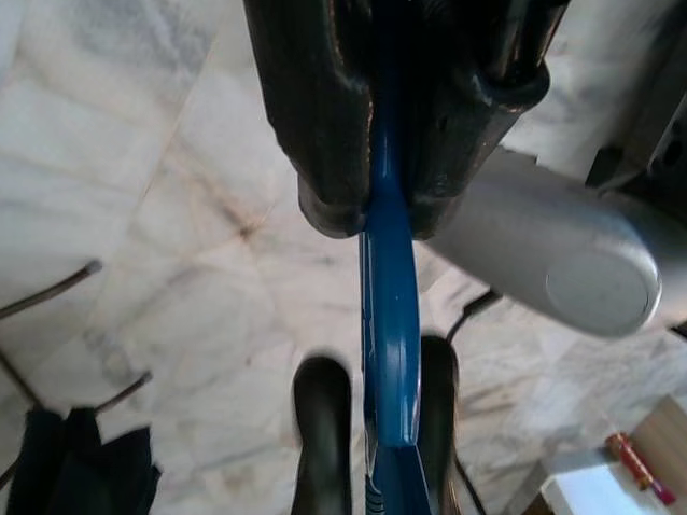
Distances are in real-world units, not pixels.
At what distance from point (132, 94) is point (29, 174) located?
0.265 meters

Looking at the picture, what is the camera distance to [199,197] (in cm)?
86.0

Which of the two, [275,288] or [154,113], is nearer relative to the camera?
[154,113]

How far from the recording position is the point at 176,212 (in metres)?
0.870

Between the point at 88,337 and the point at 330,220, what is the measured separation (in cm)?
114.4

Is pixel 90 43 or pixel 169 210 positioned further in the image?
pixel 169 210

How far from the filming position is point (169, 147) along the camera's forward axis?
788 millimetres

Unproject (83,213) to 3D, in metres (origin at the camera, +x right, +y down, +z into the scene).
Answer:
(-0.512, -0.086, 0.843)

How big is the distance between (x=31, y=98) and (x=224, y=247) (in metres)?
0.419

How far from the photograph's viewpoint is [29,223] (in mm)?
838

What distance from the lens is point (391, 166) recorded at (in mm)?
73

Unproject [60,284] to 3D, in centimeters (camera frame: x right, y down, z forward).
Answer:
(-58.2, 5.7, 87.8)

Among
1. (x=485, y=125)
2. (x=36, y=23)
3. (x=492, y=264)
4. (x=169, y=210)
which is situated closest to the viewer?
(x=485, y=125)

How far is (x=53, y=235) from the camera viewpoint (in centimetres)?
85.7

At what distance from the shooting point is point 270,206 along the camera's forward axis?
0.899m

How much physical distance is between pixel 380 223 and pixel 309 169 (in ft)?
0.051

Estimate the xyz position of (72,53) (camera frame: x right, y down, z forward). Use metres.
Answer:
(-0.416, -0.314, 0.662)

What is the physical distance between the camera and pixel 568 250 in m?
0.260

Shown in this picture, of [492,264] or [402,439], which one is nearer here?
[402,439]

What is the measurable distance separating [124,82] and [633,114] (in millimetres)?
1025

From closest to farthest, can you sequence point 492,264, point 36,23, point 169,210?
1. point 492,264
2. point 36,23
3. point 169,210

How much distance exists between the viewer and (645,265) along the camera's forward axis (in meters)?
0.240

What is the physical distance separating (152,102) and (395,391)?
0.791 m
